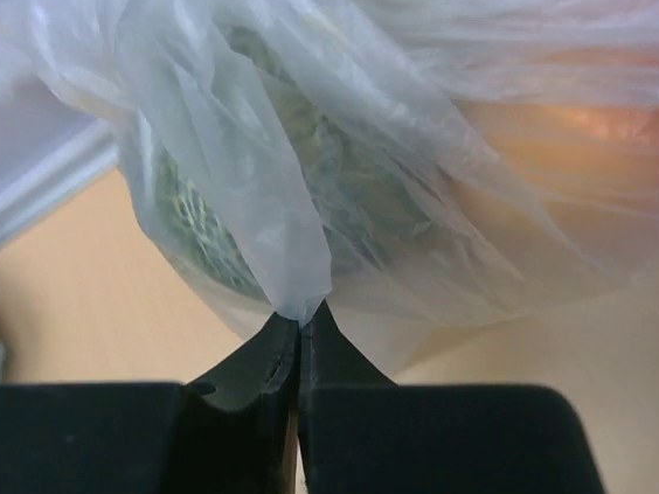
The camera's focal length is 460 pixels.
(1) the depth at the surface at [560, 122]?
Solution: The camera is 21.4 centimetres from the surface at [560, 122].
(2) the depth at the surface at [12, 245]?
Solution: The camera is 32.0 centimetres from the surface at [12, 245].
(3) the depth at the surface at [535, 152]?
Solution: The camera is 21.5 centimetres from the surface at [535, 152].
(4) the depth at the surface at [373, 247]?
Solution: The camera is 21.4 centimetres from the surface at [373, 247].
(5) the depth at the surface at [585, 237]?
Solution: The camera is 20.6 centimetres from the surface at [585, 237].
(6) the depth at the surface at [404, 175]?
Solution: The camera is 22.4 centimetres from the surface at [404, 175].
